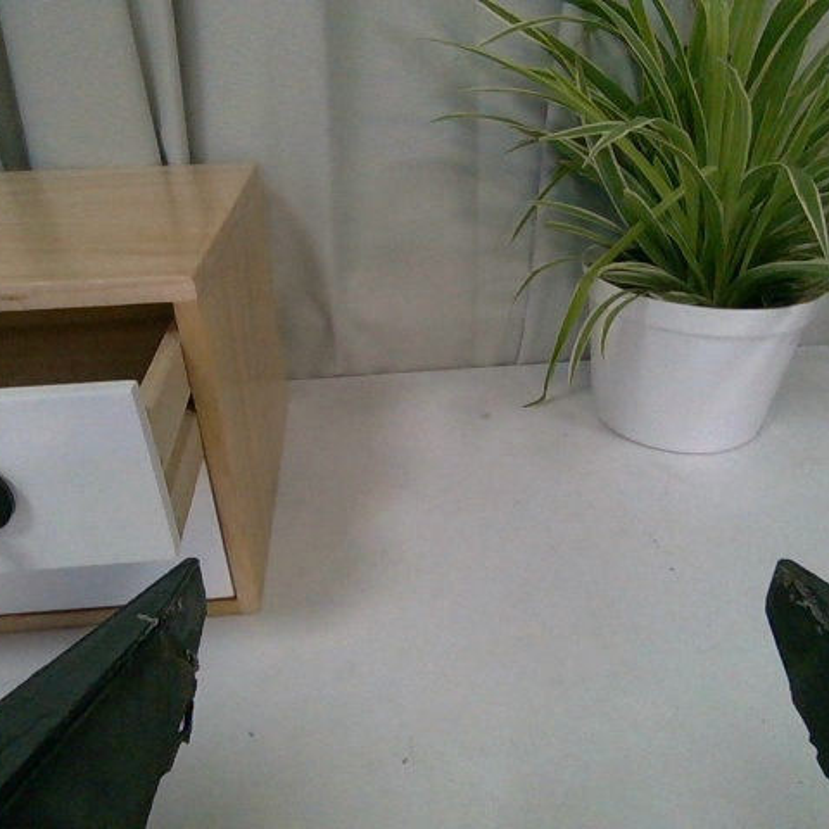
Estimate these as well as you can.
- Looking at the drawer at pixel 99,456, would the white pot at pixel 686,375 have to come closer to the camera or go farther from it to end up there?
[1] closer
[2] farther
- 1
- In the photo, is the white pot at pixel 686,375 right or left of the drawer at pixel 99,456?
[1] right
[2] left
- 1
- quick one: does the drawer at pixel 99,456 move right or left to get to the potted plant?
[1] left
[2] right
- 2
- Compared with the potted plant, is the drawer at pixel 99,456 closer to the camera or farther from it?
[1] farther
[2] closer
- 2
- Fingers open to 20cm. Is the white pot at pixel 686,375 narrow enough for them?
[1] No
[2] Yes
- 2
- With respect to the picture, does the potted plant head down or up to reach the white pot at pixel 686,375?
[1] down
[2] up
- 1
